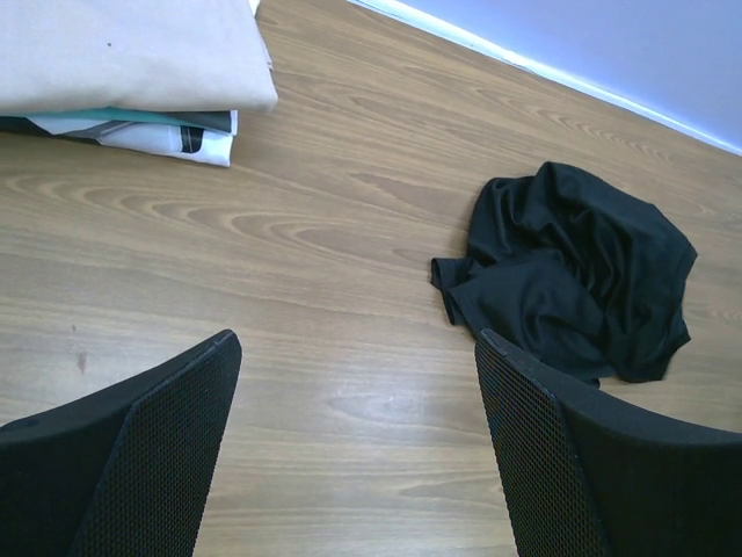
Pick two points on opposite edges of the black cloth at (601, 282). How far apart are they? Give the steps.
Physical size ≈ 25.2 cm
Endpoints: (470, 226), (682, 317)
Size in the image = √((682 - 470)² + (317 - 226)²) = 231 px
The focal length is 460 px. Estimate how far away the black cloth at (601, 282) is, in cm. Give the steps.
Distance from the camera = focal length · physical size / size in the image = 460 · 25.2 / 231 = 50.2 cm
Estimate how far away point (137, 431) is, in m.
0.088
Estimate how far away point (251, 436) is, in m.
0.344
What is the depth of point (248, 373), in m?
0.358
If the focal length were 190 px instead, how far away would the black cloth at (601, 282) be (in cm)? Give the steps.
Distance from the camera = focal length · physical size / size in the image = 190 · 25.2 / 231 = 20.7 cm
